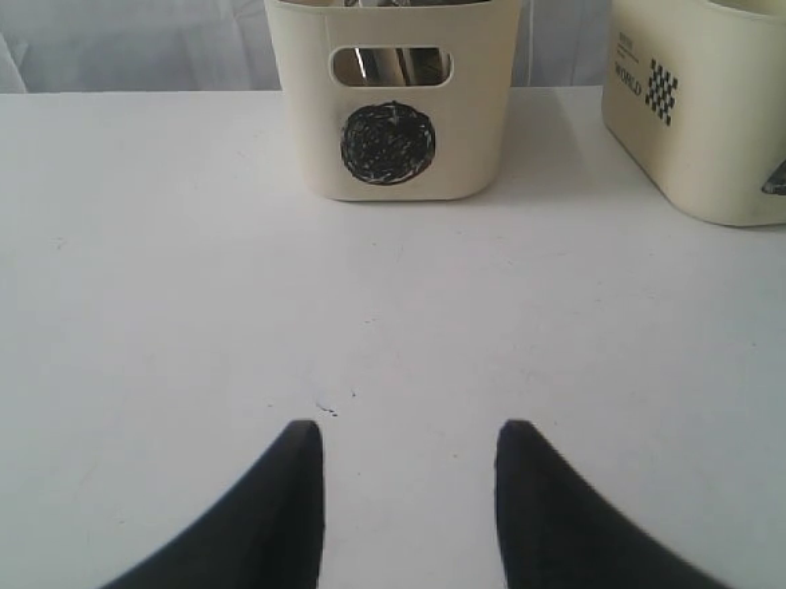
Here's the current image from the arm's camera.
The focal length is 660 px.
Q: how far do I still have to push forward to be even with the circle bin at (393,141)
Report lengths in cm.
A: 36.7
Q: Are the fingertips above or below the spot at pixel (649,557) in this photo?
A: above
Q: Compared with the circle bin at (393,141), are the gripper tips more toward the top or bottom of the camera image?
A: bottom
